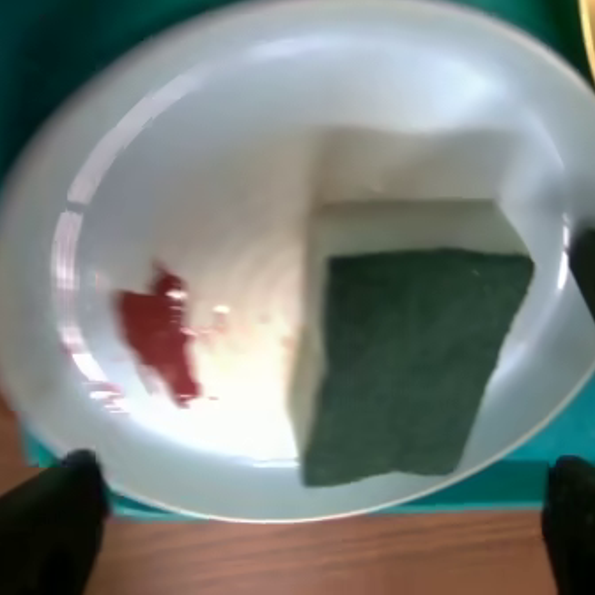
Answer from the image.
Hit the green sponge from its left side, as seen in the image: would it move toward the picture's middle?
no
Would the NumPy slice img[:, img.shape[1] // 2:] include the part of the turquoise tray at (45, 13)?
no
